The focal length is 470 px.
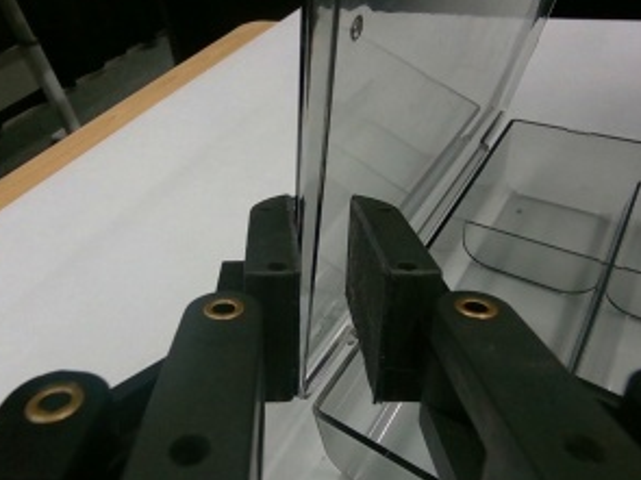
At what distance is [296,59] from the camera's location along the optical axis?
1.491 feet

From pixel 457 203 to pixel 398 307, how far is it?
13.2 cm

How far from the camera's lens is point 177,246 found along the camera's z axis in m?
0.27

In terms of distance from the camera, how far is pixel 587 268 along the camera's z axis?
205mm

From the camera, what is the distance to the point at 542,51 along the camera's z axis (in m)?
0.41

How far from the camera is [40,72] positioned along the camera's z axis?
164.8 cm

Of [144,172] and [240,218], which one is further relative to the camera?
[144,172]

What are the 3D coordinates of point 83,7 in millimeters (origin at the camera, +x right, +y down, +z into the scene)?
(-1169, -1148, 2253)

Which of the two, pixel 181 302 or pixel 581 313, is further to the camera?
pixel 181 302

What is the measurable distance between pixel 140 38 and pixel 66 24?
48.8 cm

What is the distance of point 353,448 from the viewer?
14.1 cm

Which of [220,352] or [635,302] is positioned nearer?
[220,352]

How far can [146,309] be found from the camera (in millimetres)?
237

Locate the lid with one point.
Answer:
[416, 81]

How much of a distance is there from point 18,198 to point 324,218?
31.3 centimetres

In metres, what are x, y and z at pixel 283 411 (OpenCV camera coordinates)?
(-0.015, 0.070, 0.190)

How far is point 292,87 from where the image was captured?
0.41 meters

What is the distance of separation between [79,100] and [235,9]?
4.559 feet
